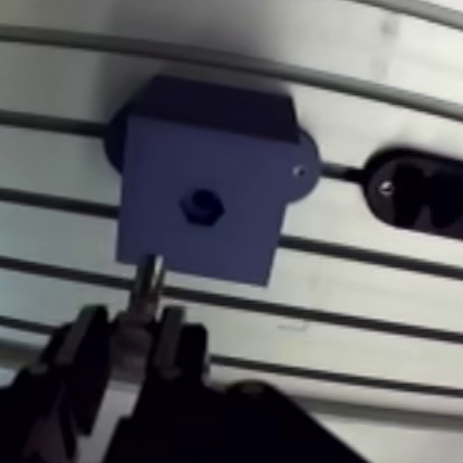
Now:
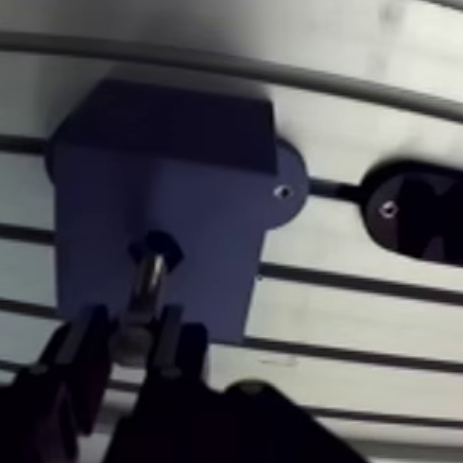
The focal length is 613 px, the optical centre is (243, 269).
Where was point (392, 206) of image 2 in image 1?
[389, 185]
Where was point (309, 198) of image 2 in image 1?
[321, 178]
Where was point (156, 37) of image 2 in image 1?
[200, 41]
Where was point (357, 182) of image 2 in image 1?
[360, 166]
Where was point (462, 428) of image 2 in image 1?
[452, 397]
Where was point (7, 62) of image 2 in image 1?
[73, 57]
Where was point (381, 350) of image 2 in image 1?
[379, 317]
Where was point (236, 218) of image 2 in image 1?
[266, 180]
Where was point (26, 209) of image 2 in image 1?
[82, 184]
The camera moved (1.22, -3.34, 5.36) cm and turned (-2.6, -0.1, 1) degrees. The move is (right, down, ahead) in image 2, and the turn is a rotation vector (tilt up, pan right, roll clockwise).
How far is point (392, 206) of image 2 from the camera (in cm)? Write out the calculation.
Match in image 1: (389, 185)
Lens distortion: small
With the camera's turn undone = (389, 185) rotated by (2.6, 0.1, -1) degrees = (389, 154)
Shift in y = 154 - 206 = -52 px
Pixels from centre = 154 - 269 = -115 px
Depth = (focal length * move down - pixels from centre * move ahead) / shift = (613 * (-3.34) - (-115) * 5.36) / (-52) = (-2047.42 - (-616.4)) / (-52) = -1431.02 / (-52) = 27.5 cm
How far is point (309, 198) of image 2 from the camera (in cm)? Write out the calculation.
Match in image 1: (321, 178)
Lens distortion: small
With the camera's turn undone = (321, 178) rotated by (2.6, 0.1, -1) degrees = (321, 148)
Shift in y = 148 - 198 = -50 px
Pixels from centre = 148 - 269 = -121 px
Depth = (focal length * move down - pixels from centre * move ahead) / shift = (613 * (-3.34) - (-121) * 5.36) / (-50) = (-2047.42 - (-648.56)) / (-50) = -1398.86 / (-50) = 28.0 cm
